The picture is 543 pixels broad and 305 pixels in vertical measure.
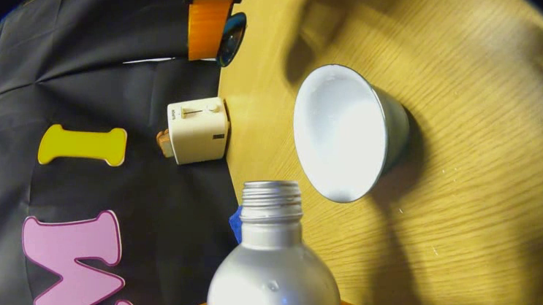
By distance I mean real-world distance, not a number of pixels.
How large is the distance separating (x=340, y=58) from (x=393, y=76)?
0.201 ft

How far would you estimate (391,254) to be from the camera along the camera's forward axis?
0.454ft

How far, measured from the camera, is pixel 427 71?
4.02 inches

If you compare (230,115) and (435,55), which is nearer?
(435,55)

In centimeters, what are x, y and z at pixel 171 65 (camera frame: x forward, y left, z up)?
(64.4, 30.7, 32.6)

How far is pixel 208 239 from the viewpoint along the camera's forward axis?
0.558 meters

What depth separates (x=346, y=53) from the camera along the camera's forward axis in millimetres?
166

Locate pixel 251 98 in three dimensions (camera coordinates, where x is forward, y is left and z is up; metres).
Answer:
(0.422, 0.036, 0.116)

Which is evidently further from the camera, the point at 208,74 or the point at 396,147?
the point at 208,74

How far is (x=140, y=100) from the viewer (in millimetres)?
671

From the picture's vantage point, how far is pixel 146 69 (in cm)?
66.0

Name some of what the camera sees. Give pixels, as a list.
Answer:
- open teacup (348, 133)

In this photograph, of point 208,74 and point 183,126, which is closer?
point 183,126

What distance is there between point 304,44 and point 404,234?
22.1 centimetres

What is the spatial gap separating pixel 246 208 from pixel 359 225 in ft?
0.417

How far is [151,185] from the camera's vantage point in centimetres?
59.3

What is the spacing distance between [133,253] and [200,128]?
0.397 meters

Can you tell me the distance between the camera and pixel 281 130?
31.6 centimetres
